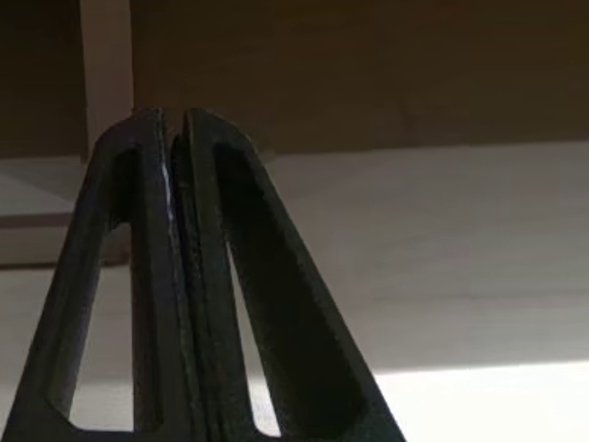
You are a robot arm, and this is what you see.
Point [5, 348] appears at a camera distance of 87.3 centimeters.
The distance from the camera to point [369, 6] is 123.3 centimeters.
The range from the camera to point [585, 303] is 97.1 centimeters.
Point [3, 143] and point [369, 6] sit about 51.1 centimeters from each other.
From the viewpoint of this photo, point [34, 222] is 88.3 centimeters away.
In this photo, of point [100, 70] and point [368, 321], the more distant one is point [368, 321].
